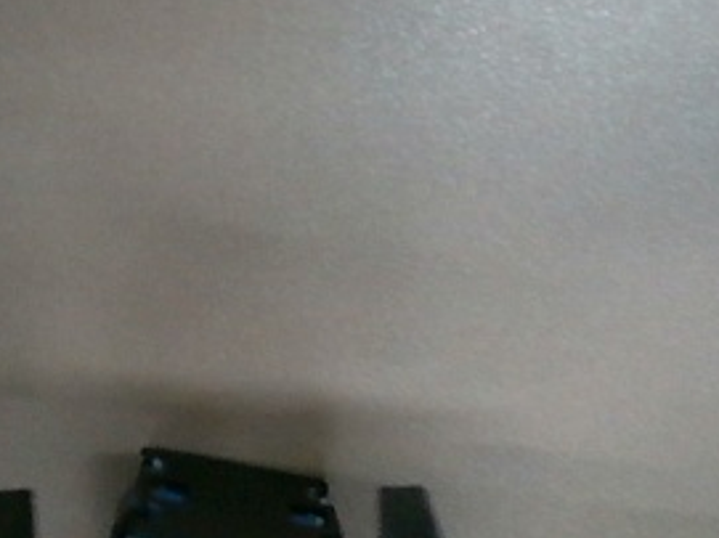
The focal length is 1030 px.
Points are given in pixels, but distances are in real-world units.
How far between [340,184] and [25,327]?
0.05m

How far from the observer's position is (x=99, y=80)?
0.15 metres

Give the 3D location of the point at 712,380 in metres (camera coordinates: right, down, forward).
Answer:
(0.057, 0.018, 0.176)

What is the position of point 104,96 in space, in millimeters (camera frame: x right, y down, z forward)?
(-38, -26, 148)

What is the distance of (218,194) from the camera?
0.15 m

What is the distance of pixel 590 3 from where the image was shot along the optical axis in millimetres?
155

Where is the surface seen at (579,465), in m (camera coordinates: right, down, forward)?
(0.036, 0.032, 0.177)

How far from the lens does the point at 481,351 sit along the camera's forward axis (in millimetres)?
169

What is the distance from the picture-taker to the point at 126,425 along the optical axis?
0.16m

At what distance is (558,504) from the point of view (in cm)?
17.8

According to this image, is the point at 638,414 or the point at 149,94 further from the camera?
the point at 638,414

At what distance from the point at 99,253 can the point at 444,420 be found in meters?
0.06

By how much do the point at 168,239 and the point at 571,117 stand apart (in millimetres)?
65

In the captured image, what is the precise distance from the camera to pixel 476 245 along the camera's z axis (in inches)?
6.43

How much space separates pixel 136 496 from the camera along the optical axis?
0.16 metres

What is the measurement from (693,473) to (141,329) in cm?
9.5

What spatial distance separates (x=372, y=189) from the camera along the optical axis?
0.16 metres

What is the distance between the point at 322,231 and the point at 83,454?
0.172ft

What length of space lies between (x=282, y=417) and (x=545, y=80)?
67mm
